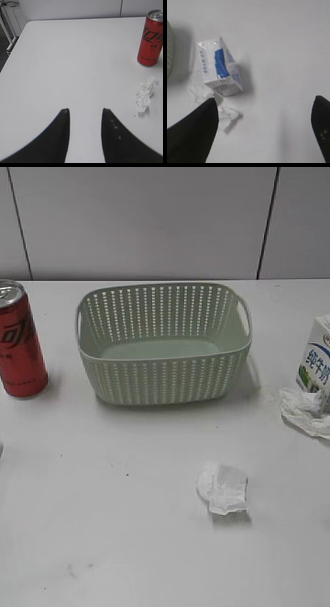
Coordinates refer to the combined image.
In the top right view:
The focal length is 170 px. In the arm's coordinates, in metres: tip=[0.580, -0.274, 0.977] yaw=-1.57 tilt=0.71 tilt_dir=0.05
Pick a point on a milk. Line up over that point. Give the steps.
Milk: pixel (219, 66)
Going straight down, the gripper lands at: (268, 118)
Offset right in the image ~ -0.062 m
Offset up in the image ~ 0.064 m
Image right, in the arm's axes = (cos(yaw), sin(yaw)) = (cos(-1.57), sin(-1.57)) = (0.001, -1.000)
Image up, in the arm's axes = (-sin(yaw), cos(yaw)) = (1.000, 0.001)
Move = offset right * image right + offset up * image up = -0.062 * (0.001, -1.000) + 0.064 * (1.000, 0.001) = (0.064, 0.062) m
Target = tip + move = (0.580, -0.274) + (0.064, 0.062) = (0.644, -0.212) m
Length of the move = sqrt(0.064**2 + 0.062**2) = 0.089 m
Lined up already (within 0.02 m)? 0.089 >= 0.02, so no
